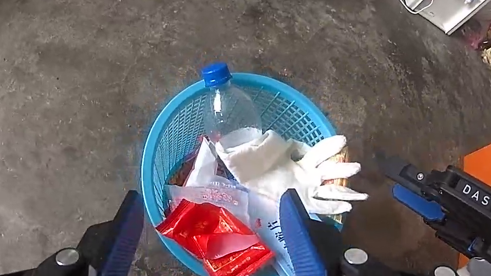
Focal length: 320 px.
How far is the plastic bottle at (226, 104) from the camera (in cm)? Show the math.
Physical size ≈ 8.1 cm
Endpoints: (214, 64), (234, 130)
Size in the image = sqrt((234 - 214)^2 + (130 - 64)^2) = 69 px
Distance from the camera = focal length * physical size / size in the image = 320 * 8.1 / 69 = 37.6 cm
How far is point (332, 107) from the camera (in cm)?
68.6
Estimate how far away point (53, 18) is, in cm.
60.1
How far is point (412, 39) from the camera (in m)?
0.893
